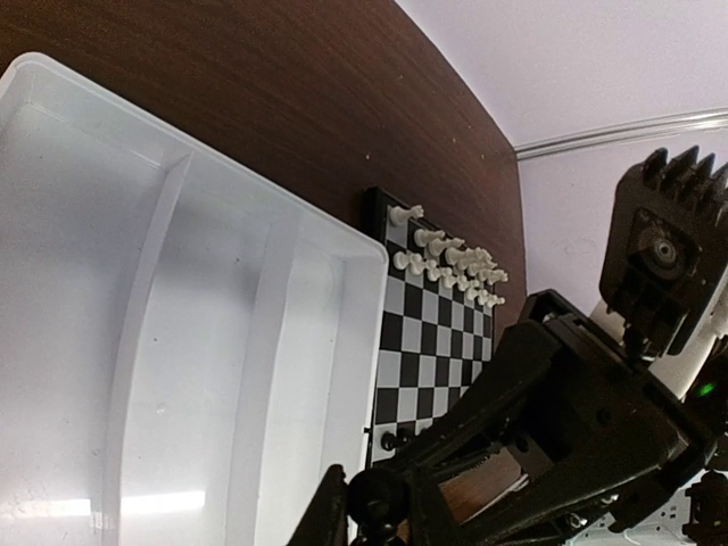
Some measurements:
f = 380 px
Input: Of pixel (180, 319) and pixel (228, 14), which is a longer way from the camera?
Output: Pixel (228, 14) is further.
Input: Say how far pixel (668, 46) is from pixel (99, 422). Use inches.
Output: I'd say 33.8 inches.
Input: Tell me the distance from the viewpoint to pixel (99, 422). Use inches.
Output: That's 5.9 inches.
Input: In this picture, how far from the camera is pixel (545, 360)? Use inches.
Output: Pixel (545, 360) sits about 4.9 inches away.
Input: So how much further back is pixel (668, 46) than pixel (201, 46), then? Use inches.
Output: It's 8.9 inches farther away.
Input: How far away from the viewer does pixel (156, 248) sit? Use inches.
Output: About 6.8 inches.
